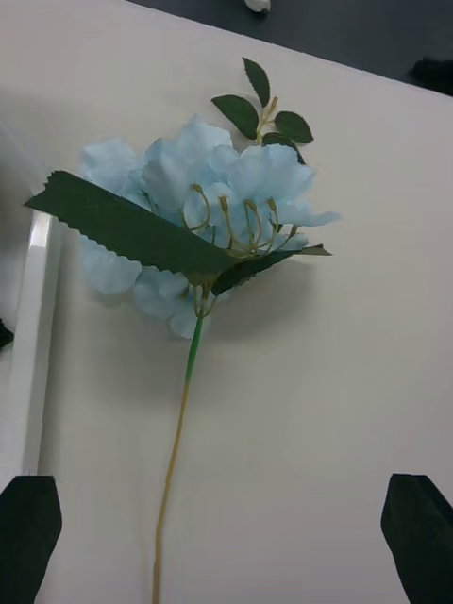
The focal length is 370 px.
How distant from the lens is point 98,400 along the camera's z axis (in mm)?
256

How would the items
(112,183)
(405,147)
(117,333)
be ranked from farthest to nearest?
(405,147) > (117,333) > (112,183)

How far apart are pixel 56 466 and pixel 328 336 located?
0.757 feet

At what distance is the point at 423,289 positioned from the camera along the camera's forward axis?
36.8cm

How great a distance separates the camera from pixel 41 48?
304 millimetres

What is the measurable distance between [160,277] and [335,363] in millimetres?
165

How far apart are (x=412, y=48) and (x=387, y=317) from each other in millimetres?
1837

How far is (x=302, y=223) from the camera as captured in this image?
0.756ft

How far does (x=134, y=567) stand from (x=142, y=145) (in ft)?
1.033

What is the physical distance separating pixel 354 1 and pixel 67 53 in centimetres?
179.9

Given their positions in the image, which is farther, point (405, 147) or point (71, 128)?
point (405, 147)

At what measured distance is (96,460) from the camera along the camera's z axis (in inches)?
9.74

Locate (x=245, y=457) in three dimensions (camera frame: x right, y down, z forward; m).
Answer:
(0.016, 0.117, 0.277)

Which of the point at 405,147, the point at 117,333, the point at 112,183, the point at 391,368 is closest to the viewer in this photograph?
the point at 112,183

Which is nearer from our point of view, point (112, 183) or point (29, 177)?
point (112, 183)

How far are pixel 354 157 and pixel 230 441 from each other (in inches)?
11.96

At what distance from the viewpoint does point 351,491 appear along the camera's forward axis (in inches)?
11.67

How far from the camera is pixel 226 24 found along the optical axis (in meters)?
1.319

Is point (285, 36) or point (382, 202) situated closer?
point (382, 202)

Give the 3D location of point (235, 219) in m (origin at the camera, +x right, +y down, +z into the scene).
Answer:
(0.006, -0.048, 0.215)

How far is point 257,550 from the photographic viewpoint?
0.868ft

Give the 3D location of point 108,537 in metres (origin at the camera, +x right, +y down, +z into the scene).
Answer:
(-0.076, 0.154, 0.239)

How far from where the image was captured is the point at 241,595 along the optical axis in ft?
0.835
